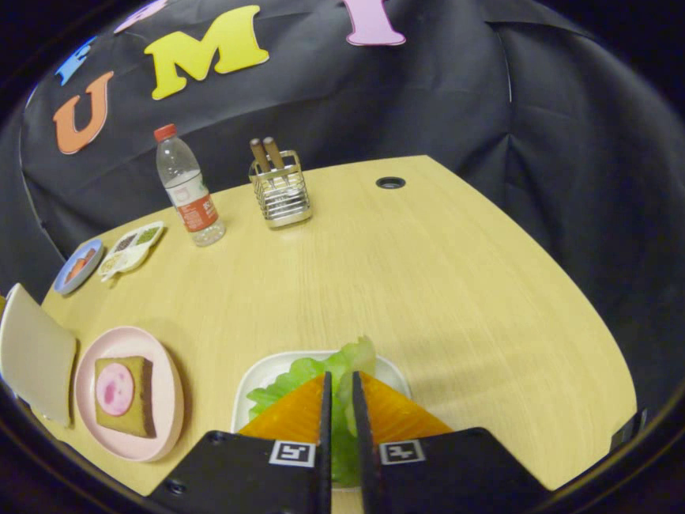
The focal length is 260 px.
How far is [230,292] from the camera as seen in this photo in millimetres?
301

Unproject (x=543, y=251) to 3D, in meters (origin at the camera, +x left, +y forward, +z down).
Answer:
(-0.291, 0.283, -0.013)

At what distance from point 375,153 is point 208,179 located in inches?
20.54

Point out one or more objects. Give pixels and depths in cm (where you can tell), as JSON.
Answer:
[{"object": "pale divided tray", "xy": [131, 248], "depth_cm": 40.9}, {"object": "clear bottle", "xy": [189, 185]}, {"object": "white tray", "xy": [261, 374], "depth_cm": 19.8}, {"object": "wooden bench", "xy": [437, 289], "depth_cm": 26.4}, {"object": "small blue dish", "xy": [79, 266]}, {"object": "metal rack", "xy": [280, 190], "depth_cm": 37.7}]

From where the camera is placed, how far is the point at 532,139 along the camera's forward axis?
0.511 m

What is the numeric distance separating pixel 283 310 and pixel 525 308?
26.9 cm

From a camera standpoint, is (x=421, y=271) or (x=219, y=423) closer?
(x=219, y=423)

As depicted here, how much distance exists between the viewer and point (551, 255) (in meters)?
0.580

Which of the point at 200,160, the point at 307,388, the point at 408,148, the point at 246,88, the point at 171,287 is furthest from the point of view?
the point at 408,148

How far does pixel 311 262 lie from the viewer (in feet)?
1.079

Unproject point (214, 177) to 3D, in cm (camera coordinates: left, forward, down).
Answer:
(38.7, 66.6, -27.7)

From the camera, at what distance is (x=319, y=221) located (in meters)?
0.405

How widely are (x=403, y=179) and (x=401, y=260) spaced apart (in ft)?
0.914

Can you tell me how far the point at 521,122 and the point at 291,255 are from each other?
794mm

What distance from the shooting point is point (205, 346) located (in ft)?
0.770

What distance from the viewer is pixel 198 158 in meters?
0.612

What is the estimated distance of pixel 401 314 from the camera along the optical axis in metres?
0.246

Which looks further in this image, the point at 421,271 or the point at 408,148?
the point at 408,148
